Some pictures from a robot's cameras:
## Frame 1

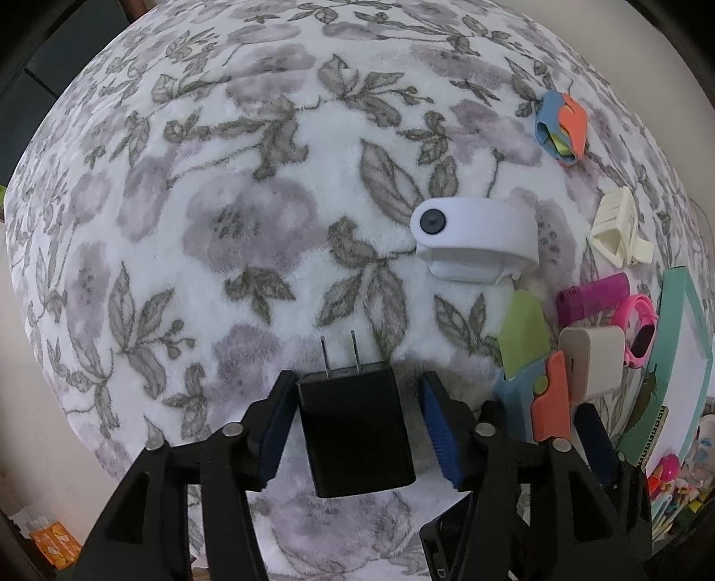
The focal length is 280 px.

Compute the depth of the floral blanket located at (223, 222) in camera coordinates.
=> Around 12.3 cm
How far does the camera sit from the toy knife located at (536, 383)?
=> Around 10.8 cm
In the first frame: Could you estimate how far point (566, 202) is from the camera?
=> Around 13.2 cm
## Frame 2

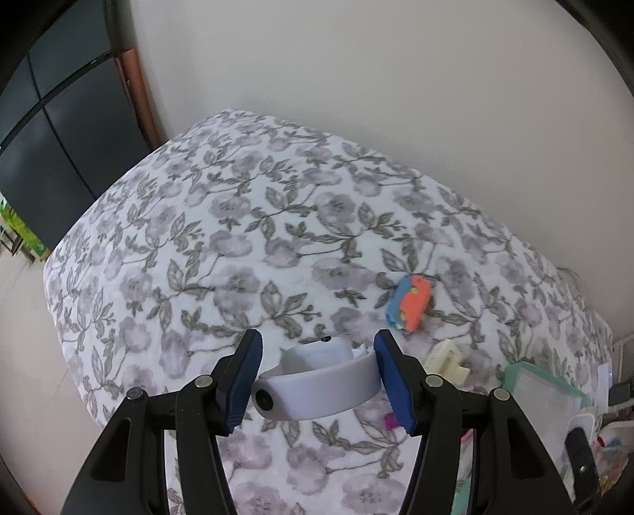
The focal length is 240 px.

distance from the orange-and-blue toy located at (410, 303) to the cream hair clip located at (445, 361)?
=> Around 8.1 cm
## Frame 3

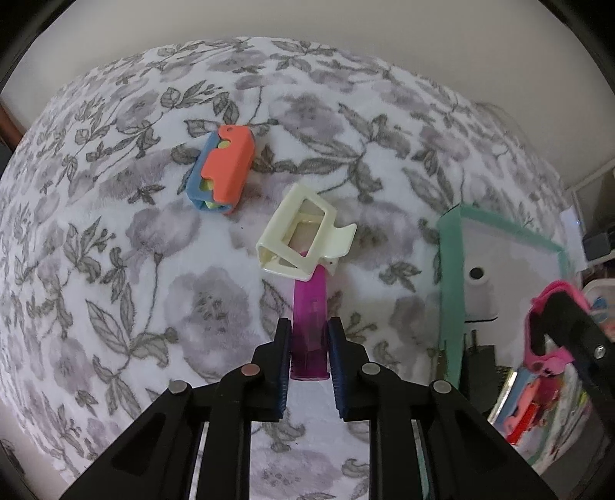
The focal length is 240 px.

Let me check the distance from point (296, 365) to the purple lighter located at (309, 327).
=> Around 2.2 cm
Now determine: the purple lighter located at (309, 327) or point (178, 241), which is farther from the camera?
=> Point (178, 241)
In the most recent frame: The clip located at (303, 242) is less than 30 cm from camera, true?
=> Yes
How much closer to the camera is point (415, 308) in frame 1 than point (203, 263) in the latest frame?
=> 2.7 cm
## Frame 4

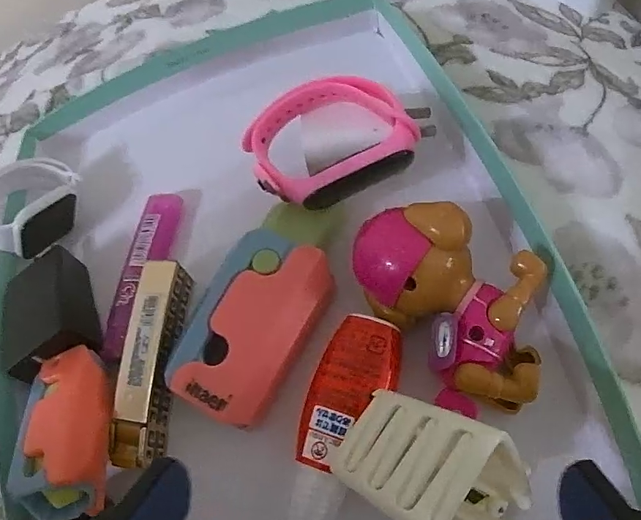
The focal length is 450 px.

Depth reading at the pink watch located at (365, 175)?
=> Around 16.4 cm
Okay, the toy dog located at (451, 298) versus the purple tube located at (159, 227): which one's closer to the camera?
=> The toy dog
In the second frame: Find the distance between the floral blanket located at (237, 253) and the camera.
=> Around 32.5 cm
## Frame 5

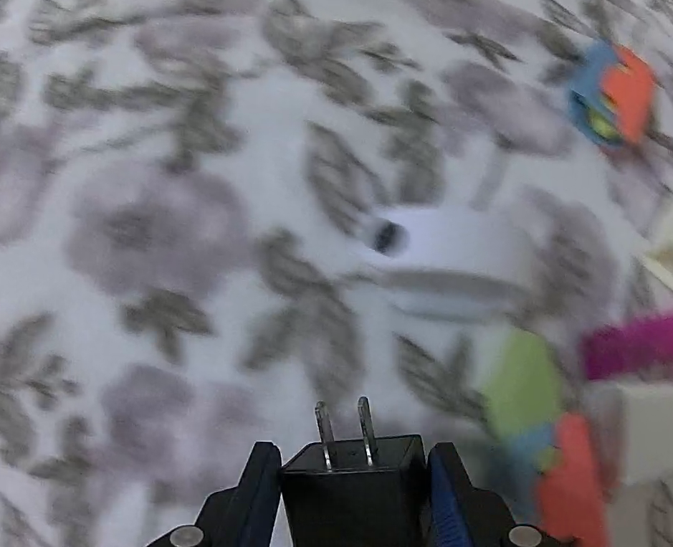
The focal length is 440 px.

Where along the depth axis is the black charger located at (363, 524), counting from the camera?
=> Around 9.6 cm
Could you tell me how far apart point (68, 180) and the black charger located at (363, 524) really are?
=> Around 17.2 cm
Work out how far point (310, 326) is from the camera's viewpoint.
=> Around 15.1 cm
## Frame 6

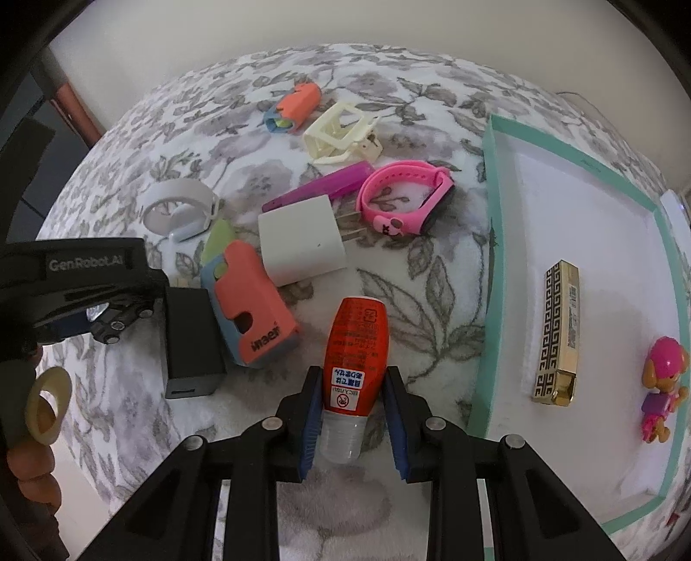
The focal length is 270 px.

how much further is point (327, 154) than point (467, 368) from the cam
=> Around 4.6 cm
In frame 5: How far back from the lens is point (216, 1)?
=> Around 19.0 cm
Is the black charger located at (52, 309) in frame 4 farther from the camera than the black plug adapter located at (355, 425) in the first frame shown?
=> Yes
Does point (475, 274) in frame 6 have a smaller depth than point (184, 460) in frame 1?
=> No
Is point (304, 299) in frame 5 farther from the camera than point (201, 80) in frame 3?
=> No
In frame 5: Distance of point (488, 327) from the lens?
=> Around 15.7 cm
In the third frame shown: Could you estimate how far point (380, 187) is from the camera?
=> Around 17.9 cm
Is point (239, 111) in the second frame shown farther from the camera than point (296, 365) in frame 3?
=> Yes
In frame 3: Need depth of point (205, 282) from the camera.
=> Around 14.9 cm
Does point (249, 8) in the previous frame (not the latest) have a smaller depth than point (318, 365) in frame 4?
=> No
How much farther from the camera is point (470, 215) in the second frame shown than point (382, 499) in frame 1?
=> 24.9 cm
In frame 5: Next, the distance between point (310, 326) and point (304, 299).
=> Around 1.0 cm
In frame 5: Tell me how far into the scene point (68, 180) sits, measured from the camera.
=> Around 16.0 cm
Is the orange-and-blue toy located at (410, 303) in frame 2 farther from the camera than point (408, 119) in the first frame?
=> Yes
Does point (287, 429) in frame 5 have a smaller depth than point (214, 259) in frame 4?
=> Yes
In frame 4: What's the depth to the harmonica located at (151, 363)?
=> Around 15.4 cm
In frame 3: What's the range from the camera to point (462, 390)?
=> Around 12.2 cm
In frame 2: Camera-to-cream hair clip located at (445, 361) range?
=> Around 23.0 cm
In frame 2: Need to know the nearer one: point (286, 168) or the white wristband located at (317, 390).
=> The white wristband located at (317, 390)
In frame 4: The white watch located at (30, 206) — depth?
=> Around 18.8 cm
